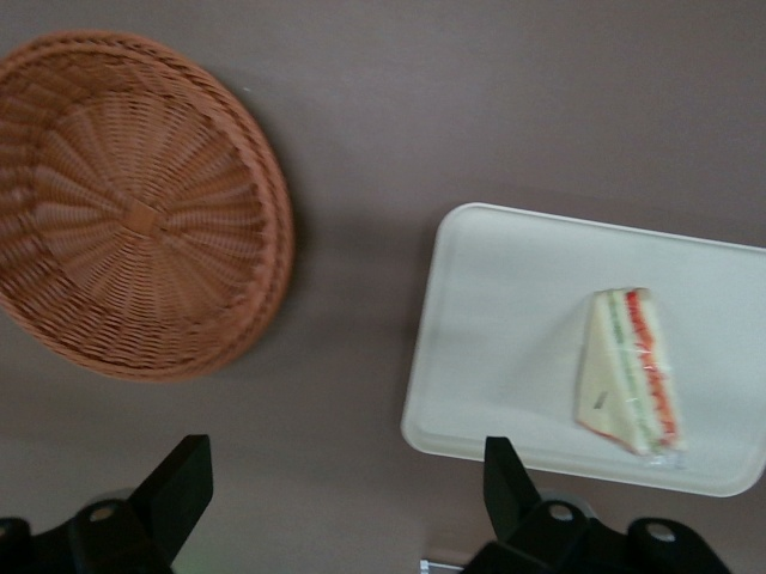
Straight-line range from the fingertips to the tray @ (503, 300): 12.2 inches.
